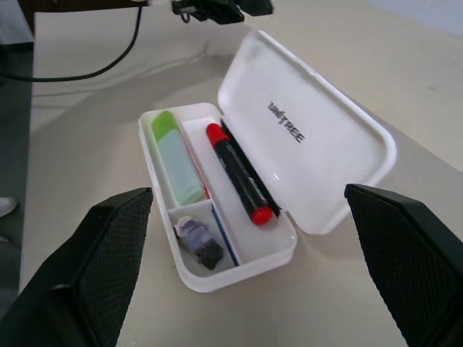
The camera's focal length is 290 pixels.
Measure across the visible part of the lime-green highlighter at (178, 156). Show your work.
Physical size ≈ 2.6 cm
Edge pixels: (163, 163), (188, 153)
Size in pixels = sqrt((188 - 163)^2 + (163 - 153)^2) = 27 px
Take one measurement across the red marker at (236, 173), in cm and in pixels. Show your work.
Physical size ≈ 1.6 cm
Edge pixels: (229, 178), (245, 169)
Size in pixels = sqrt((245 - 229)^2 + (178 - 169)^2) = 18 px
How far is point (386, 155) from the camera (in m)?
0.162
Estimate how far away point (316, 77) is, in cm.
21.4
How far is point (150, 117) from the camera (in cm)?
29.6
